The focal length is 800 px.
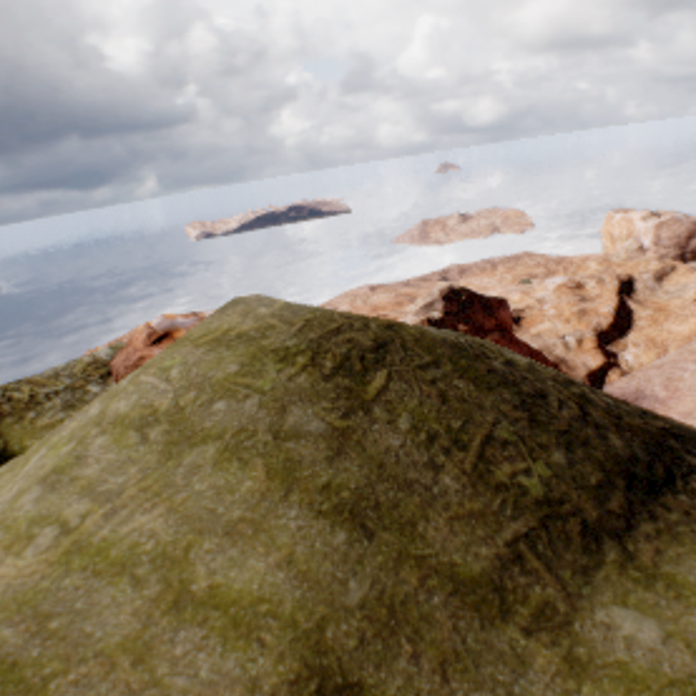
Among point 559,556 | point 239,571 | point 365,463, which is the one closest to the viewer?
point 239,571

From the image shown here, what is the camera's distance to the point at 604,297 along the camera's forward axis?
6087 centimetres

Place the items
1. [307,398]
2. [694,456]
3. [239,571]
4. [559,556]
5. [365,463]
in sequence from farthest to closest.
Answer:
[694,456] → [307,398] → [365,463] → [559,556] → [239,571]

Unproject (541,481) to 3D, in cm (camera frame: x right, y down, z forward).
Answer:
(426, 288, 1758)

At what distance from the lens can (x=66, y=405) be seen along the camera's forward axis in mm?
38499

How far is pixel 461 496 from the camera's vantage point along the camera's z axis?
16535 millimetres

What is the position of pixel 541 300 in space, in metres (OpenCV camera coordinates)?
(15.75, -3.87, 63.95)

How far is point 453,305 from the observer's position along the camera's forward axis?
38.3 m

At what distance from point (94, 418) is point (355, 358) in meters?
6.93

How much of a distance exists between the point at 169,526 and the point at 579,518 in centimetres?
831

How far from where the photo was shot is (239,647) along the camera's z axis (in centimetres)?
1333

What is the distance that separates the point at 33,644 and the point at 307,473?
5.58 m

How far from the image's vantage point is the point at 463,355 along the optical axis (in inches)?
838

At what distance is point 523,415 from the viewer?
19.5 metres

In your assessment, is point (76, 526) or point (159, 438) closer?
point (76, 526)

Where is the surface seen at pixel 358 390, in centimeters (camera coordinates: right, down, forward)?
(29, 97, 1879)

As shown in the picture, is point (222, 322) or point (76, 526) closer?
point (76, 526)

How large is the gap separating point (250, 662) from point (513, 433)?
8.34 metres

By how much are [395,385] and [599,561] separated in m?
5.93

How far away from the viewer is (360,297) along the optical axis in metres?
66.8

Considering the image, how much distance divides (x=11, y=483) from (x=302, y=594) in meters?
10.4

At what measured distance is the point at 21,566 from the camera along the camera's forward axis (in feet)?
53.7

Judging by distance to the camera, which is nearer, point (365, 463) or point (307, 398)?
point (365, 463)
